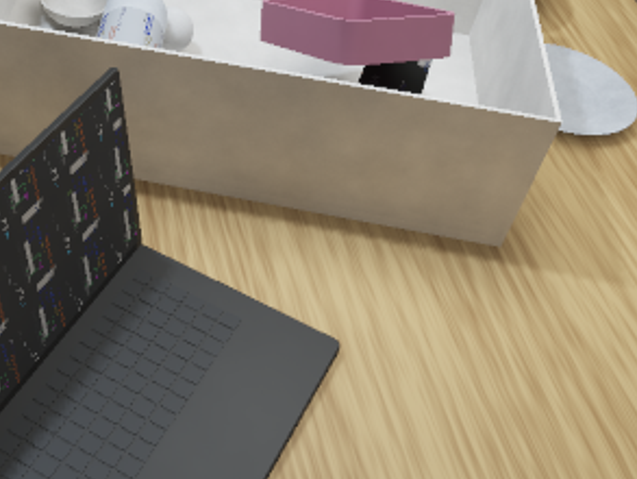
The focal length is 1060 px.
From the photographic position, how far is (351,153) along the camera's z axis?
110.0 centimetres

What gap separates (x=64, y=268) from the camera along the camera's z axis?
0.916 metres

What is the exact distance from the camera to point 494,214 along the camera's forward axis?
1.152 metres

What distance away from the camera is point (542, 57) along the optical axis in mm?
1145

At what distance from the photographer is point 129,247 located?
102.5cm

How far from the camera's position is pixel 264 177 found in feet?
3.690

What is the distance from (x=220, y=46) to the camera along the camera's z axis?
133.2cm

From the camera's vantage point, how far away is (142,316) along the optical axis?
0.983m

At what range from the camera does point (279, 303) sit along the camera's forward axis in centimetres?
105.3
